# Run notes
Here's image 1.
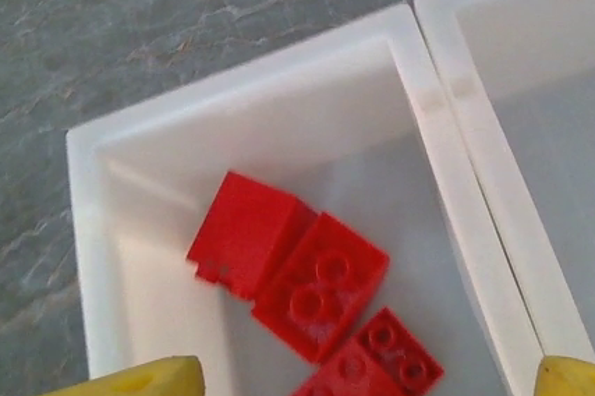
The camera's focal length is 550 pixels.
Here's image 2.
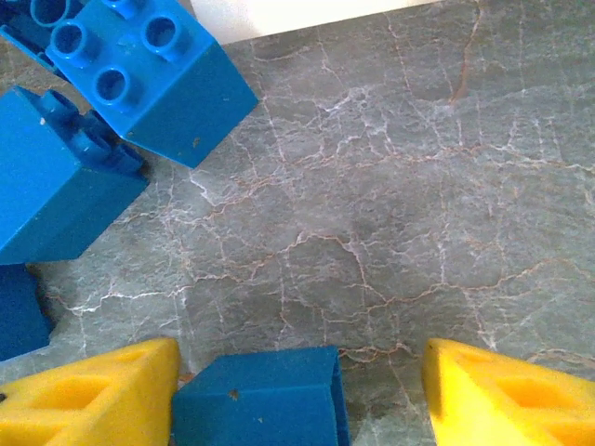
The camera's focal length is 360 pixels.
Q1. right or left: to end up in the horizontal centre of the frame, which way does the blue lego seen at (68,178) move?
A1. right

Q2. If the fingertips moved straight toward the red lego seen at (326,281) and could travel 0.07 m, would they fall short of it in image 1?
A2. Yes.

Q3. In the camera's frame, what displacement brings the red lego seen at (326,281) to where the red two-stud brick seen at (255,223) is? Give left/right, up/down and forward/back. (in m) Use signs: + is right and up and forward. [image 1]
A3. -0.027, 0.021, 0.002

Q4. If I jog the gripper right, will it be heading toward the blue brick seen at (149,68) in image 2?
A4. No.

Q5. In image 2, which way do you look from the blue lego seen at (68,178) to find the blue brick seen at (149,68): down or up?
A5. up

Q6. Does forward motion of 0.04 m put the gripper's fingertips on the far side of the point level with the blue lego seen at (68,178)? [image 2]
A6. Yes.

